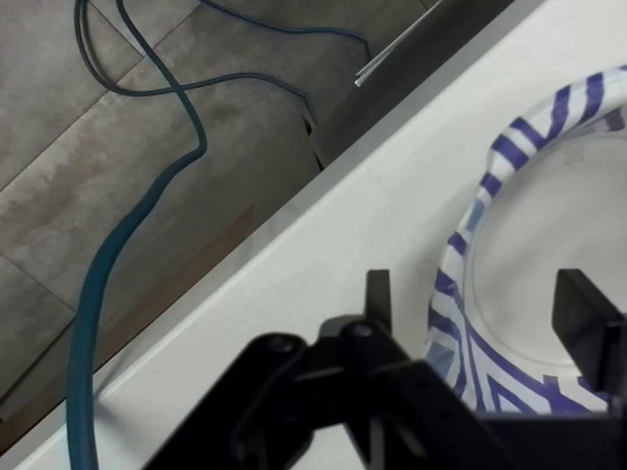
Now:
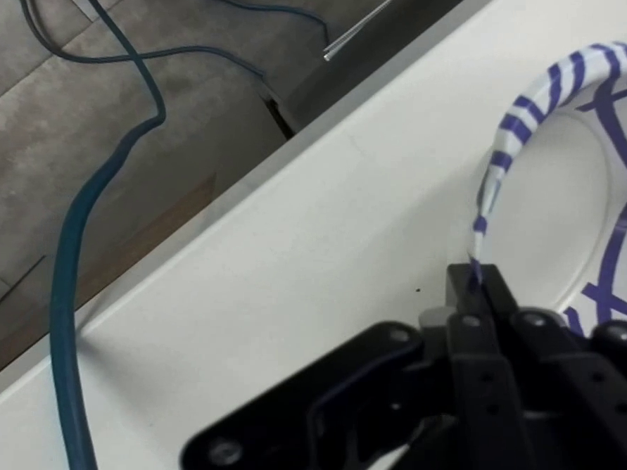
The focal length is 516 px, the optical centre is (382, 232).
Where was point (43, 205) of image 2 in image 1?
[104, 234]
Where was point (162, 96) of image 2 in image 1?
[204, 128]
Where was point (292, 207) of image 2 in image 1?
[314, 256]
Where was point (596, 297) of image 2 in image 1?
out of view
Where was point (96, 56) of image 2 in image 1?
[147, 89]
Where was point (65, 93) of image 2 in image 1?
[120, 126]
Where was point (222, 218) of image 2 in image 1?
[240, 271]
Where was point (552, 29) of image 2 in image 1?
[604, 40]
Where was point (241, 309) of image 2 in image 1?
hidden
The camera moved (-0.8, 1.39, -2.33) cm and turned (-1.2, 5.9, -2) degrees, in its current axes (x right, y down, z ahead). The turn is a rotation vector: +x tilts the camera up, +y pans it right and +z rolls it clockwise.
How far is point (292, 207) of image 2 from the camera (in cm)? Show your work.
Same point in image 1: (314, 256)
Lens distortion: small
With the camera's turn undone = (314, 256) rotated by (1.2, -5.9, 2) degrees = (258, 242)
Disparity in y = 242 - 207 = 35 px
Pixels from centre = 242 - 232 = 10 px
Depth = (focal length * move down - pixels from centre * move ahead) / disparity = (516 * 1.39 - 10 * (-2.33)) / 35 = (717.24 - (-23.3)) / 35 = 740.54 / 35 = 21.2 cm
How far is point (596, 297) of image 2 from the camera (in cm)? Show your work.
Same point in image 1: out of view, so can't triangulate
Estimated depth ~ 25.5 cm
